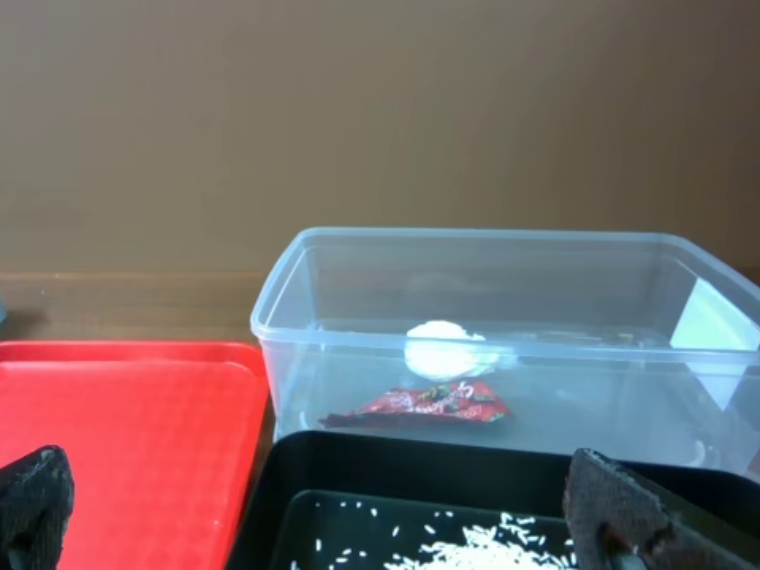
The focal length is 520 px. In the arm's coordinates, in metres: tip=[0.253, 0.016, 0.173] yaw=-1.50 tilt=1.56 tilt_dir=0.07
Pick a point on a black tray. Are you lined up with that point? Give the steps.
Black tray: at (339, 474)
Where the gripper would land, going straight down: below the picture
Gap right in the picture ≈ 0.006 m
Gap up in the picture ≈ 0.164 m
Picture right, in the arm's axes = (cos(yaw), sin(yaw)) = (cos(-1.50), sin(-1.50)) = (0.071, -0.997)
Picture up, in the arm's axes = (-sin(yaw), cos(yaw)) = (0.997, 0.071)
Move = gap right · picture right + gap up · picture up = 0.006 · (0.071, -0.997) + 0.164 · (0.997, 0.071) = (0.164, 0.006) m
Target = tip + move = (0.253, 0.016) + (0.164, 0.006) = (0.417, 0.022) m
Length of the move = √(0.164² + 0.006²) = 0.164 m
Lined up (within 0.02 m)? 0.164 ≥ 0.02, so no
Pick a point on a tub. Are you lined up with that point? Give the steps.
Tub: at (339, 301)
Where the gripper would land, going straight down: below the picture
Gap right in the picture ≈ 0.013 m
Gap up in the picture ≈ 0.353 m
Picture right, in the arm's axes = (cos(yaw), sin(yaw)) = (cos(-1.50), sin(-1.50)) = (0.071, -0.997)
Picture up, in the arm's axes = (-sin(yaw), cos(yaw)) = (0.997, 0.071)
Move = gap right · picture right + gap up · picture up = 0.013 · (0.071, -0.997) + 0.353 · (0.997, 0.071) = (0.353, 0.012) m
Target = tip + move = (0.253, 0.016) + (0.353, 0.012) = (0.606, 0.028) m
Length of the move = √(0.353² + 0.012²) = 0.353 m
Lined up (within 0.02 m)? 0.353 ≥ 0.02, so no
